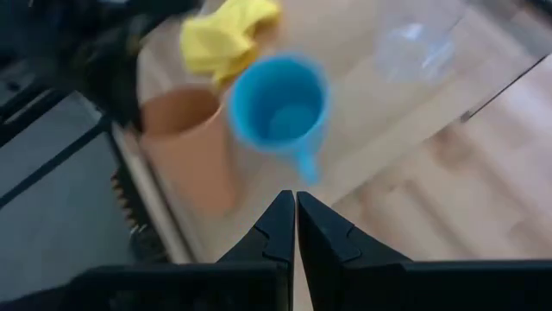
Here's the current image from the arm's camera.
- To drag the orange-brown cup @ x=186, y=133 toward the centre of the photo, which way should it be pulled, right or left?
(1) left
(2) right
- 2
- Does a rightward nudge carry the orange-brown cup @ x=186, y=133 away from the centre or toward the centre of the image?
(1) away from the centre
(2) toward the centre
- 2
